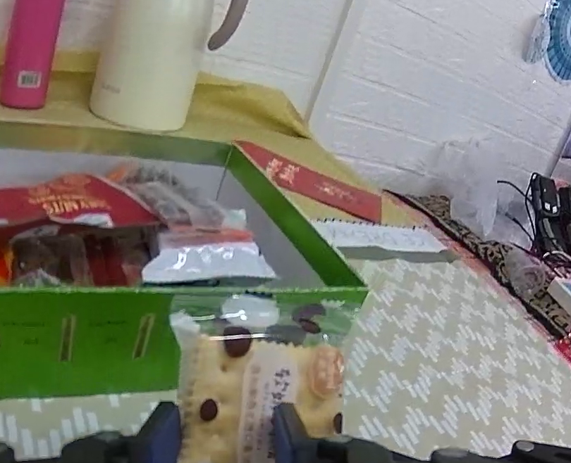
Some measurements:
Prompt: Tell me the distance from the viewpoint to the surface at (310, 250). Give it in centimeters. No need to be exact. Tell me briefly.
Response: Depth: 35 centimeters.

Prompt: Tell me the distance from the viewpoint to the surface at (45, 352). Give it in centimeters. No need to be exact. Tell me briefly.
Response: Depth: 22 centimeters.

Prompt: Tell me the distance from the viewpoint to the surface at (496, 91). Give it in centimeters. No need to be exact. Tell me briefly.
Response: Depth: 109 centimeters.

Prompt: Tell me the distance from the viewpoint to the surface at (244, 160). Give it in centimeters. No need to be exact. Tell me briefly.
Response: Depth: 43 centimeters.

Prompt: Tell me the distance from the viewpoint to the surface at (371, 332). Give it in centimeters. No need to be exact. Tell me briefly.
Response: Depth: 39 centimeters.

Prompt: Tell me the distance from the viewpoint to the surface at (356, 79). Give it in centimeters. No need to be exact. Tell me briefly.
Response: Depth: 89 centimeters.

